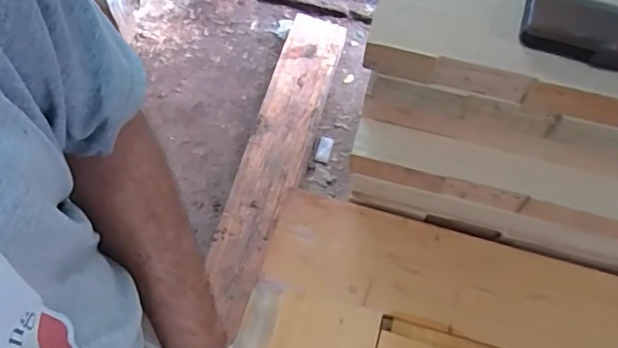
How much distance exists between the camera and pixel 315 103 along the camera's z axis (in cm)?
179.5

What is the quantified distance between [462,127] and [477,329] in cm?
24.4

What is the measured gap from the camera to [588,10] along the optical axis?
0.530 meters

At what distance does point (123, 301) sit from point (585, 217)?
0.523 metres

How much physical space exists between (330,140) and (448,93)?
1.232 m

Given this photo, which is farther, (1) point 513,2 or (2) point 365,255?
(2) point 365,255

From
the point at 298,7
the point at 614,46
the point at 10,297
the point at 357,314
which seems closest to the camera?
the point at 10,297

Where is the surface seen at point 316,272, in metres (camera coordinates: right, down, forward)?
(0.010, 0.125, 0.644)

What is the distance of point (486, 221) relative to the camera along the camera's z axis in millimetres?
664

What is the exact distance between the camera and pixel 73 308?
30.5 cm

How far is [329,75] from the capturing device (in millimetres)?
1924

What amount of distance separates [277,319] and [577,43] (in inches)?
17.63

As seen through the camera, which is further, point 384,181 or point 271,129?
point 271,129

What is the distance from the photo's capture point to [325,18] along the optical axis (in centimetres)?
207.6

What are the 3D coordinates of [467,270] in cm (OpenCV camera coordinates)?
(20.2, 12.3, 64.6)

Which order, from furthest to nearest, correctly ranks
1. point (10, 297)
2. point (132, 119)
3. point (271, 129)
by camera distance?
point (271, 129) → point (132, 119) → point (10, 297)

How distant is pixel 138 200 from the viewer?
1.345 feet

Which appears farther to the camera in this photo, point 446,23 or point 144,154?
point 446,23

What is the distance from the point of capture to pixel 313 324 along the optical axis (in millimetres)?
610

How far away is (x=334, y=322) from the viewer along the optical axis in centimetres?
61.0

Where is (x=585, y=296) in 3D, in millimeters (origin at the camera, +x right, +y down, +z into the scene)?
(338, 150, 617)

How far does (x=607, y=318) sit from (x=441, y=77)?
35.4 centimetres

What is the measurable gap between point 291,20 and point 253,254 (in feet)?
3.360
